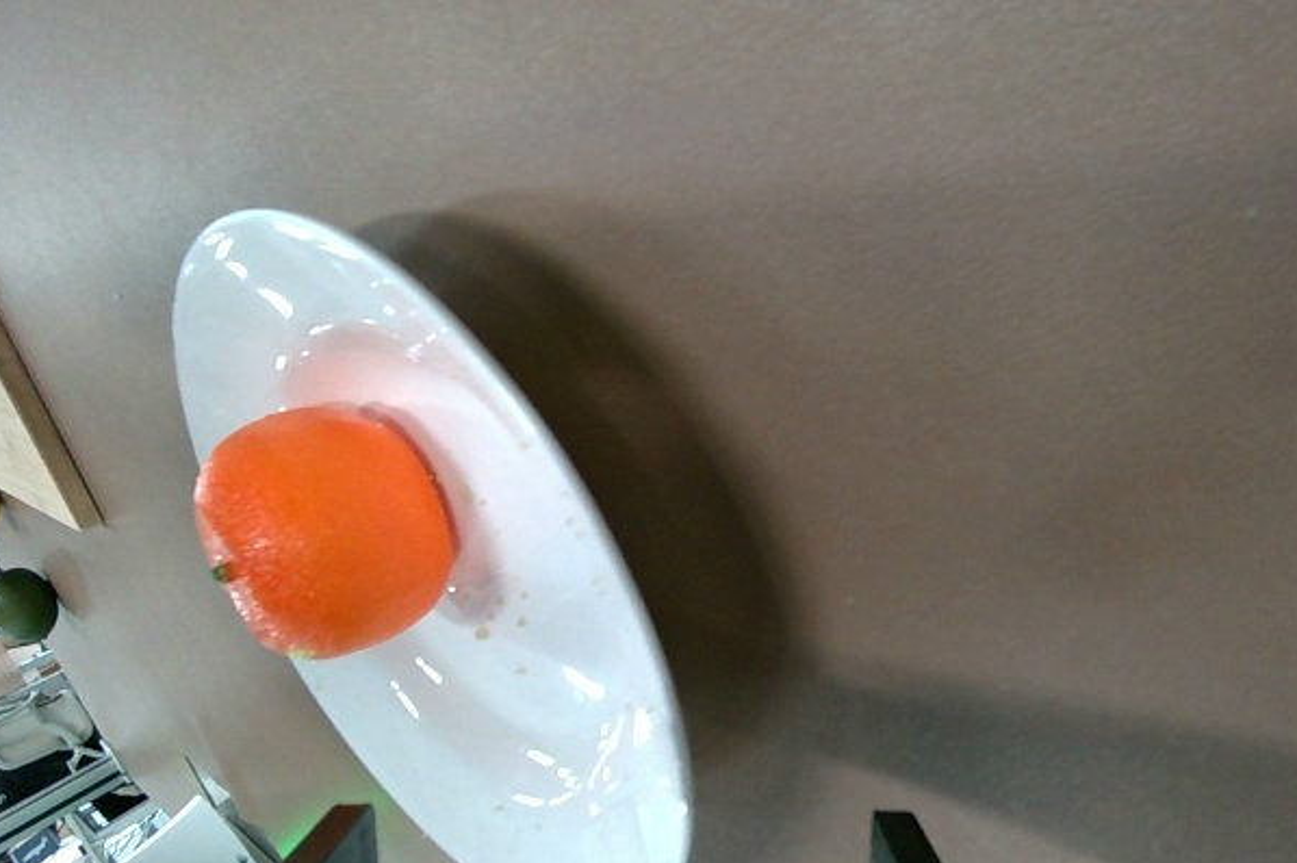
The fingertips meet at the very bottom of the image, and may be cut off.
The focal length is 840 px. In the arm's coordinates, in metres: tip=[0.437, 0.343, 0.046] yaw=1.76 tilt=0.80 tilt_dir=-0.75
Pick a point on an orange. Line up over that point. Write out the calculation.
Orange: at (328, 532)
Where the gripper would land: (688, 773)
Error right in the picture ≈ -0.105 m
Error up in the picture ≈ 0.025 m
Picture right, in the arm's axes = (cos(yaw), sin(yaw)) = (cos(1.76), sin(1.76)) = (-0.188, 0.982)
Picture up, in the arm's axes = (-sin(yaw), cos(yaw)) = (-0.982, -0.188)
Move = error right × picture right + error up × picture up = -0.105 × (-0.188, 0.982) + 0.025 × (-0.982, -0.188) = (-0.005, -0.108) m
Goal = tip + move = (0.437, 0.343) + (-0.005, -0.108) = (0.432, 0.235) m
Length of the move = √((-0.005)² + (-0.108)²) = 0.108 m
Lined up already (within 0.02 m)? 0.108 ≥ 0.02, so no
